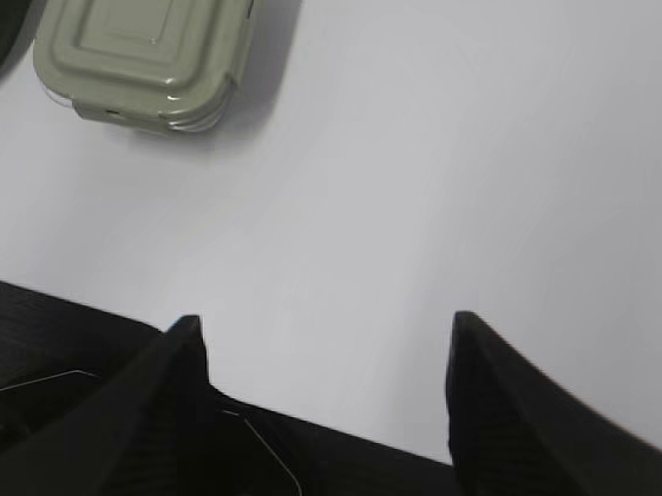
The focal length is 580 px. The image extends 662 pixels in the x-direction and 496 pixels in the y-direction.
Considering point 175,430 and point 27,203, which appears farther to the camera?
point 27,203

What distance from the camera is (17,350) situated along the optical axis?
1.094 meters

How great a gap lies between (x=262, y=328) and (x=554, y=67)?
22.3 cm

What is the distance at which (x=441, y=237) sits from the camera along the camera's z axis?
0.319 m

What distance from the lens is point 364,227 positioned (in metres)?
0.322

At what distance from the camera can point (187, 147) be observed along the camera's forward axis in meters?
0.336

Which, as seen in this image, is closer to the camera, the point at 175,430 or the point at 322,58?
the point at 175,430

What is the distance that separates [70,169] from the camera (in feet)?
1.104

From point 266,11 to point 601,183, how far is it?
0.723ft

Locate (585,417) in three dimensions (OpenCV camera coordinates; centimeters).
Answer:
(3.5, 2.4, 8.2)

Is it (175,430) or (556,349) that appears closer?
(175,430)

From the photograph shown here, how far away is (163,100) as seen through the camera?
0.282m

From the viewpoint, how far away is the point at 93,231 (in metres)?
0.329

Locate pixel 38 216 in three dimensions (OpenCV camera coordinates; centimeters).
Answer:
(-16.7, -1.8, 33.2)

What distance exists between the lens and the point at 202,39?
11.16 inches

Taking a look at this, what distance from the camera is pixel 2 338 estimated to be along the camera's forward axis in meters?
1.101

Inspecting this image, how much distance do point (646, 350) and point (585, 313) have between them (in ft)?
0.113

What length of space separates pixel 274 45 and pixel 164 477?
0.985ft

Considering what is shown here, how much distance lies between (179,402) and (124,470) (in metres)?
0.024

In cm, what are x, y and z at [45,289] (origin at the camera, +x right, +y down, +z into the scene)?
(-15.9, 2.3, 32.5)

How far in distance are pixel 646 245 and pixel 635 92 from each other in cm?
8.9
